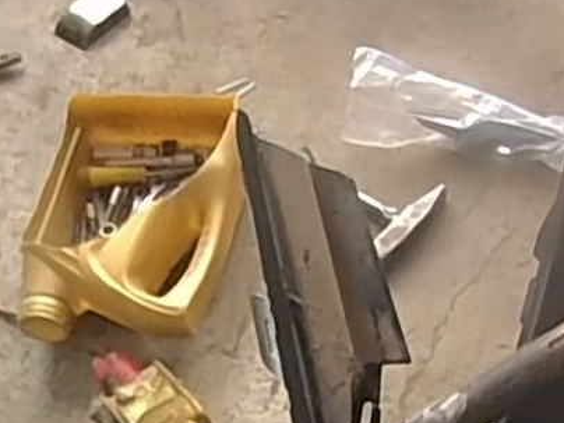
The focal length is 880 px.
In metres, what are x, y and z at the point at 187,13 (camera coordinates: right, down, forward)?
(-0.124, -0.273, 1.277)

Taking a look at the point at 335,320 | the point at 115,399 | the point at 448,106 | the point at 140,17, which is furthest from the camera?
the point at 140,17

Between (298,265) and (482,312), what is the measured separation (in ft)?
2.264

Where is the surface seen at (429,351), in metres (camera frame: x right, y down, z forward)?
(0.155, 0.147, 0.902)

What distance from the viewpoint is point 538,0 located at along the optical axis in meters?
1.205

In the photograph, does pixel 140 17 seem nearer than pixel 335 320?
No

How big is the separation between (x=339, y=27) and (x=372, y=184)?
0.990 feet

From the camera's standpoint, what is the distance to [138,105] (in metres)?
1.061

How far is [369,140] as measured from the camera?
3.520ft

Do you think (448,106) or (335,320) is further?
(448,106)

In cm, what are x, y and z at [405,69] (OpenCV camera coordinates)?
(14.8, -16.7, 103.9)

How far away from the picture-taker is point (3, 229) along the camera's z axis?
1.071 m

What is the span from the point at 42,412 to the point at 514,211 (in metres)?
0.550

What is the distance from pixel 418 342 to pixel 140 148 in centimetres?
41.7

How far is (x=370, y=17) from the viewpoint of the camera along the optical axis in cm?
122.6

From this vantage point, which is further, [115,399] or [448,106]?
[448,106]

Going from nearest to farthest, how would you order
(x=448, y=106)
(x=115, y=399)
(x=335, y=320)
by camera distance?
(x=335, y=320) < (x=115, y=399) < (x=448, y=106)

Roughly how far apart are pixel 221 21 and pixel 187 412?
609mm

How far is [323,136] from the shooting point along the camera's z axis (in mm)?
1099

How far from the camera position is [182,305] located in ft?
2.907

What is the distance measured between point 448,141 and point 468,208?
0.088 meters

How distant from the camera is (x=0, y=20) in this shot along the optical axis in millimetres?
1308

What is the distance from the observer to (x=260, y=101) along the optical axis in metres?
1.147
